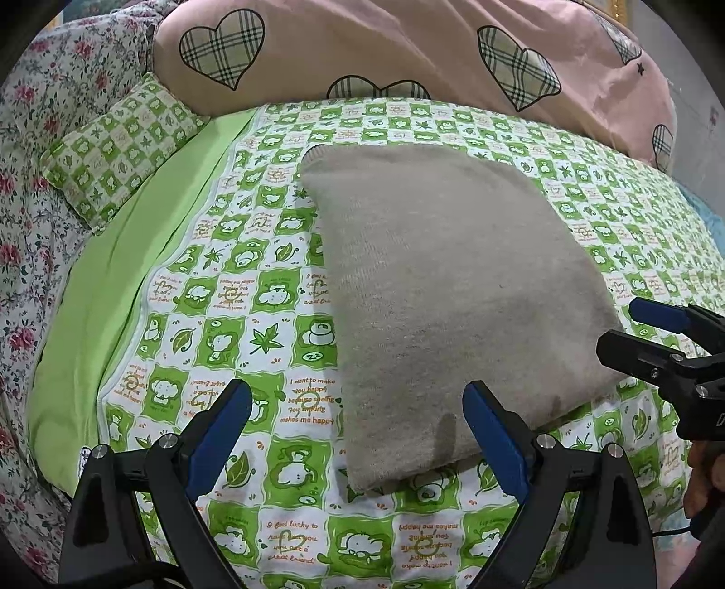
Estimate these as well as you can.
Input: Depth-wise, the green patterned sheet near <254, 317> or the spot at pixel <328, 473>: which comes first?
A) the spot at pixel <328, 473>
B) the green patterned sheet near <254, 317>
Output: A
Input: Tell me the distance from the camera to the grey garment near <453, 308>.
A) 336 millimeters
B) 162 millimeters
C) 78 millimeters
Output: B
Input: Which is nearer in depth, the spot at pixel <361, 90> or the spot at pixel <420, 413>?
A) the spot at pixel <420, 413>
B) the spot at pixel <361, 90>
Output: A
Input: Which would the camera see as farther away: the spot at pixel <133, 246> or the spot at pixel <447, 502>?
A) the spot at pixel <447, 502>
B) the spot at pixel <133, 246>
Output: B
